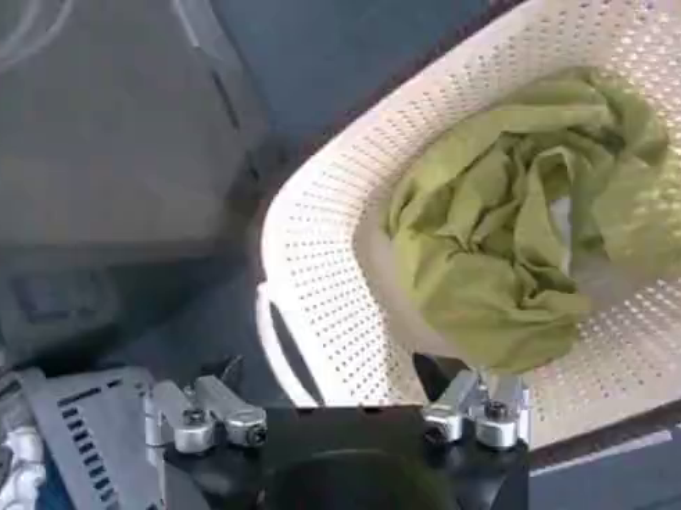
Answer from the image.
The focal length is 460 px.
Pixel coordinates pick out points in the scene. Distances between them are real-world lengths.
spatial distance point 93,373 to point 129,445: 95 millimeters
spatial distance point 95,397 to point 74,430: 51 millimeters
spatial distance point 13,398 to point 140,380: 151 millimeters
measured depth of point 140,380: 581 millimeters
nearer the camera, point 126,383 or point 74,430: Point 74,430
point 93,373 distance from lens: 525 millimeters
point 13,398 range from camera: 454 millimeters
point 95,397 depth value: 505 millimeters
